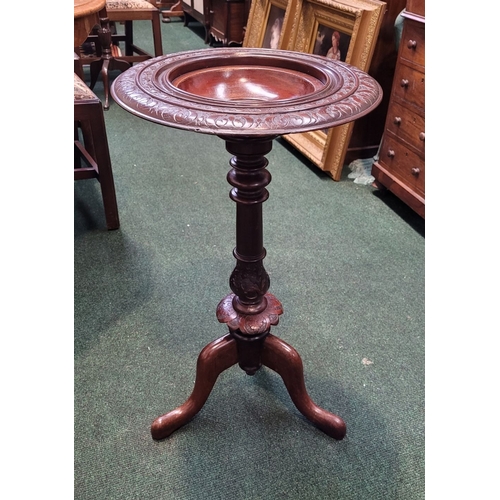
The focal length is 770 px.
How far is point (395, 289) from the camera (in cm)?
198.1
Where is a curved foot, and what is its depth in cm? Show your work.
Pixel: (297, 385)
Opposite edges: (266, 337), (337, 438)
Size in the image = sqrt((337 - 266)^2 + (438 - 337)^2) = 123 px
True size: about 24.9 cm
Depth = focal length * true size / size in the image = 770 * 24.9 / 123 = 155.9 cm
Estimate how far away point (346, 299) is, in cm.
193.7
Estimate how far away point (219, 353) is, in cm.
151.9
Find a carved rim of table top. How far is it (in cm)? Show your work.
Pixel: (245, 116)
Opposite edges: (111, 92), (381, 96)
Size in the image = sqrt((381 - 111)^2 + (96 - 92)^2) = 270 px
True size: about 43.4 cm
Depth = focal length * true size / size in the image = 770 * 43.4 / 270 = 123.8 cm
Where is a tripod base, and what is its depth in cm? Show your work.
Pixel: (269, 359)
Opposite edges: (153, 421), (339, 417)
Size in the image = sqrt((339 - 153)^2 + (421 - 417)^2) = 186 px
True size: about 37.5 cm
Depth = focal length * true size / size in the image = 770 * 37.5 / 186 = 155.2 cm
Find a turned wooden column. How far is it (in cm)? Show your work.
Pixel: (249, 253)
Opposite edges: (249, 137), (249, 373)
Size in the image = 373 - 137 = 236 px
True size: about 44.8 cm
Depth = focal length * true size / size in the image = 770 * 44.8 / 236 = 146.2 cm
